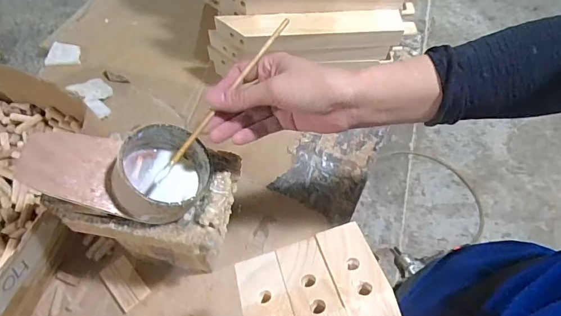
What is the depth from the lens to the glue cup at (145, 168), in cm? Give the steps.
Opposite edges: (108, 176), (211, 176)
Actual size parallel to the image plane ≈ 9.6 cm
Size in the image = 211 - 108 = 103 px
Focal length ≈ 400 px
Distance = focal length · actual size / size in the image = 400 · 9.6 / 103 = 37.3 cm
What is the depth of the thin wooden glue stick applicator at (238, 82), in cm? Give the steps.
Opposite edges: (289, 19), (170, 165)
Actual size parallel to the image plane ≈ 17.1 cm
Size in the image = √((289 - 170)² + (165 - 19)²) = 188 px
Distance = focal length · actual size / size in the image = 400 · 17.1 / 188 = 36.4 cm
